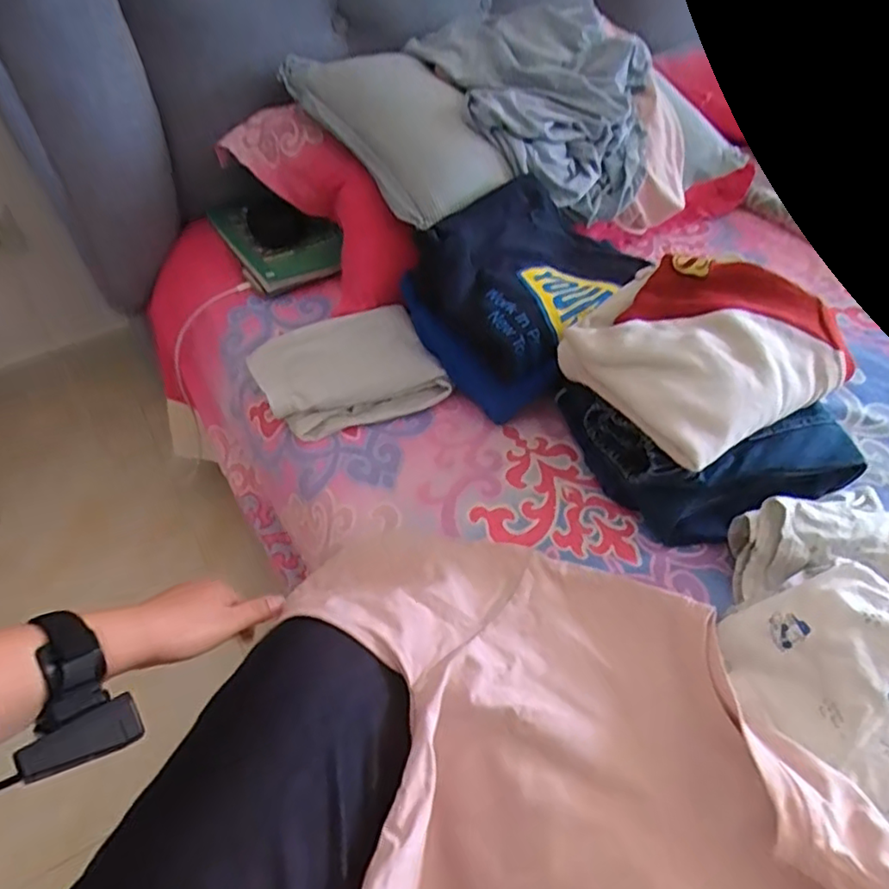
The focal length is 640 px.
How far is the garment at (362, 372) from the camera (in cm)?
71.1
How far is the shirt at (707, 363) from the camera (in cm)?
58.2
